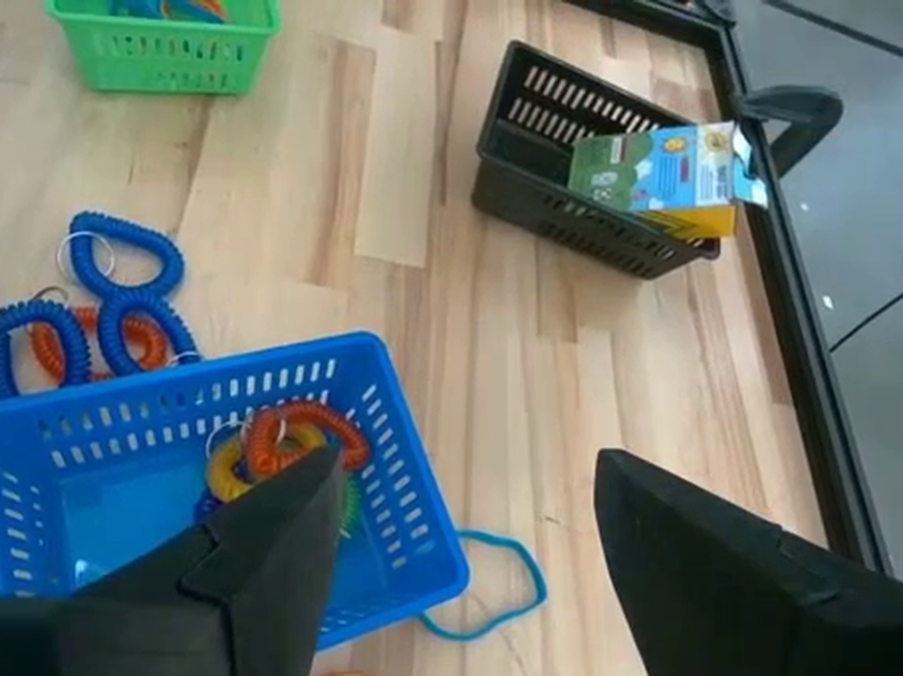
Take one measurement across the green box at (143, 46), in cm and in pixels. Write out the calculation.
Actual size: about 9.8 cm
Opposite edges: (70, 46), (264, 46)
Apparent size = 264 - 70 = 194 px
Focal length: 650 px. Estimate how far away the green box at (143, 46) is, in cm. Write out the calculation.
Depth = focal length * actual size / apparent size = 650 * 9.8 / 194 = 32.8 cm
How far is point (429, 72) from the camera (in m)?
0.45
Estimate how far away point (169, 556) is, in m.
0.07
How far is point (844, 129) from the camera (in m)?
2.26
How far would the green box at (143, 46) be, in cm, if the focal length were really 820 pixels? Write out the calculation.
Depth = focal length * actual size / apparent size = 820 * 9.8 / 194 = 41.4 cm
